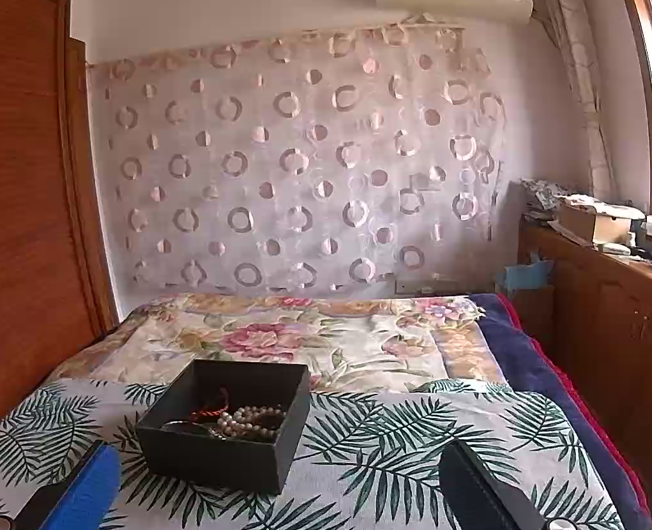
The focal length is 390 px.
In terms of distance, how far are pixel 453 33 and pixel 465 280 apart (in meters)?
1.444

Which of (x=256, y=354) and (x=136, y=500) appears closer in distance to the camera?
(x=136, y=500)

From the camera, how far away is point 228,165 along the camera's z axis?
6.916 feet

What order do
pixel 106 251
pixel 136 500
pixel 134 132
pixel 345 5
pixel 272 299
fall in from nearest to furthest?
pixel 136 500
pixel 272 299
pixel 345 5
pixel 134 132
pixel 106 251

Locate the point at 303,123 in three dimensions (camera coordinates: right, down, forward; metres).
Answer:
(-0.104, -0.775, 2.052)

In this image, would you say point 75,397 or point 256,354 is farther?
point 256,354

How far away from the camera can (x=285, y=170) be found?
211.4cm

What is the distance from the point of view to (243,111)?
203.7cm

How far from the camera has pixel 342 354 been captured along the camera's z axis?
112.3cm

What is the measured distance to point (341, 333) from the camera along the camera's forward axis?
4.156 ft

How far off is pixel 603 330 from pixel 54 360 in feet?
6.697

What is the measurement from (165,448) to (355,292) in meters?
2.002

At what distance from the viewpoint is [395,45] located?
6.314 feet

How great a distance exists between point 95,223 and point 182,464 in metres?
2.235

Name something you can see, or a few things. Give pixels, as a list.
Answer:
- pearl bead strand (253, 419)

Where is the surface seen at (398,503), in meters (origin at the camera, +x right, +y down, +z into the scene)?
(0.062, 0.183, 0.265)

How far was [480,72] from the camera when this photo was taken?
1.928 meters

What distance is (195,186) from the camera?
2138mm
